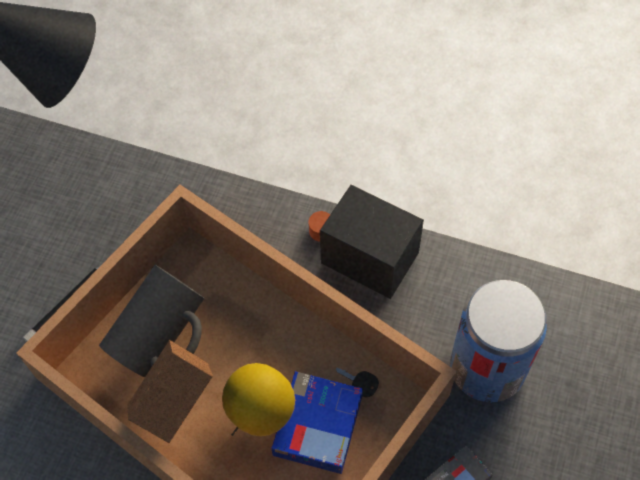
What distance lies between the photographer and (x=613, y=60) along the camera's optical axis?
84.02 inches

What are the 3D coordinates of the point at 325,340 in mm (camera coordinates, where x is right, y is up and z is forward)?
(6, -114, 1085)

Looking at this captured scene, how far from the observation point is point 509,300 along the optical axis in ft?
3.12

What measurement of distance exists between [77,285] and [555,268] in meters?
0.56

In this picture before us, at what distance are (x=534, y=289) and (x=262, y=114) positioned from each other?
1.09 m

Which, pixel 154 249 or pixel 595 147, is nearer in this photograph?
pixel 154 249

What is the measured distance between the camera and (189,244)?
1148 mm

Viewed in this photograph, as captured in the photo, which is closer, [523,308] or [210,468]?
[523,308]

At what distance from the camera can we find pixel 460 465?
973mm

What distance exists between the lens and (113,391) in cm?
106.1

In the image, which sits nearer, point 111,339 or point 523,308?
point 523,308

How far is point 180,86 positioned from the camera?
2.12 meters

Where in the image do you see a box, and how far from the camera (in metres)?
(319, 423), 1.010 metres

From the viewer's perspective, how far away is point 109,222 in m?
1.17

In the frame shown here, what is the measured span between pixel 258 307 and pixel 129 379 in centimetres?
16.6

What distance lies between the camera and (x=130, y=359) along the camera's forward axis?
1.00m

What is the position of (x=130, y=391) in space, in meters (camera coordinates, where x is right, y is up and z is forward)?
(-0.209, -0.167, 1.060)

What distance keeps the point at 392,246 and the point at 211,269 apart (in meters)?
0.22
